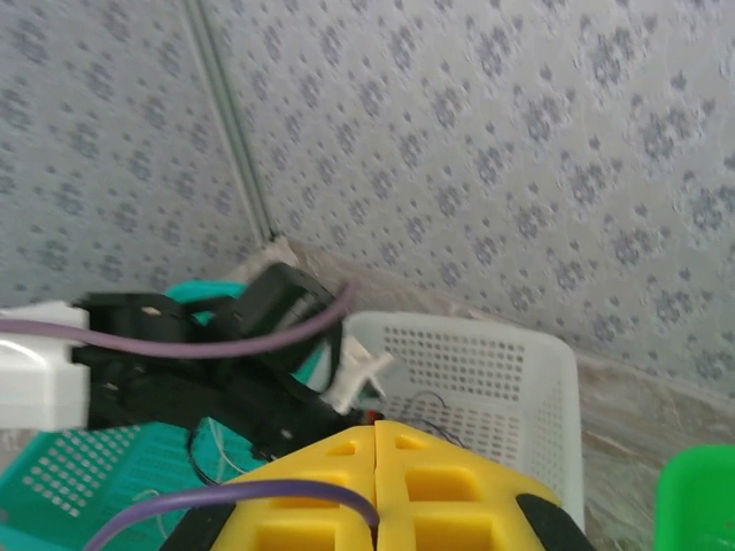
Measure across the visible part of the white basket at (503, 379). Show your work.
True span: about 27.0 cm
Edge pixels: (360, 313), (580, 439)
Span in the image = sqrt((580 - 360)^2 + (439 - 313)^2) = 254 px
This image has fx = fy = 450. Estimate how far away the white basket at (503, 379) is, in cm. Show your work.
Distance = focal length * true span / span in the image = 450 * 27.0 / 254 = 47.8 cm
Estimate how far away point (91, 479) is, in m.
0.51
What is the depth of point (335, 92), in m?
0.64
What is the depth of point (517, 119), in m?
0.50
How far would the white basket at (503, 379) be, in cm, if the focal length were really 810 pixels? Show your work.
Distance = focal length * true span / span in the image = 810 * 27.0 / 254 = 86.1 cm
